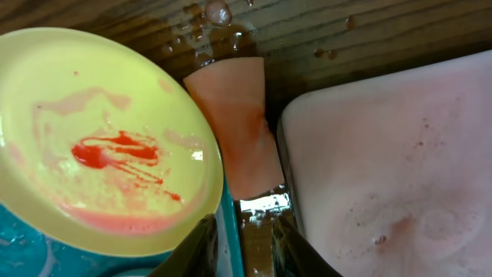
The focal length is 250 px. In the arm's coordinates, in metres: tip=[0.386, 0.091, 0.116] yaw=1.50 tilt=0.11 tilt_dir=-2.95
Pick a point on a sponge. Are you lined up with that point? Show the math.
Sponge: at (234, 123)
Spot straight below the gripper: (247, 150)
Gap right in the image ≈ -0.008 m
Gap up in the image ≈ 0.019 m
Image right, in the arm's axes = (cos(yaw), sin(yaw)) = (cos(1.50), sin(1.50)) = (0.071, 0.997)
Image up, in the arm's axes = (-sin(yaw), cos(yaw)) = (-0.997, 0.071)
Move = gap right * image right + gap up * image up = -0.008 * (0.071, 0.997) + 0.019 * (-0.997, 0.071) = (-0.020, -0.007) m
Target = tip + move = (0.386, 0.091) + (-0.020, -0.007) = (0.366, 0.084) m
Distance to move = sqrt((-0.020)^2 + (-0.007)^2) = 0.021 m
Lined up (within 0.02 m)? 0.021 >= 0.02, so no
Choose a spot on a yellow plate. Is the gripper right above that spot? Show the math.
Yellow plate: at (100, 138)
Spot straight below the gripper: (247, 150)
Gap right in the image ≈ -0.111 m
Gap up in the image ≈ 0.002 m
Image right, in the arm's axes = (cos(yaw), sin(yaw)) = (cos(1.50), sin(1.50)) = (0.071, 0.997)
Image up, in the arm's axes = (-sin(yaw), cos(yaw)) = (-0.997, 0.071)
Move = gap right * image right + gap up * image up = -0.111 * (0.071, 0.997) + 0.002 * (-0.997, 0.071) = (-0.010, -0.111) m
Target = tip + move = (0.386, 0.091) + (-0.010, -0.111) = (0.376, -0.020) m
Distance to move = sqrt((-0.010)^2 + (-0.111)^2) = 0.111 m
Lined up (within 0.02 m)? 0.111 >= 0.02, so no
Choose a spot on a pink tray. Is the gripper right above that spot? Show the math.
Pink tray: at (384, 154)
Spot straight below the gripper: (247, 150)
Gap right in the image ≈ 0.106 m
Gap up in the image ≈ -0.011 m
Image right, in the arm's axes = (cos(yaw), sin(yaw)) = (cos(1.50), sin(1.50)) = (0.071, 0.997)
Image up, in the arm's axes = (-sin(yaw), cos(yaw)) = (-0.997, 0.071)
Move = gap right * image right + gap up * image up = 0.106 * (0.071, 0.997) + (-0.011) * (-0.997, 0.071) = (0.018, 0.105) m
Target = tip + move = (0.386, 0.091) + (0.018, 0.105) = (0.404, 0.196) m
Distance to move = sqrt(0.018^2 + 0.105^2) = 0.107 m
Lined up (within 0.02 m)? 0.107 >= 0.02, so no
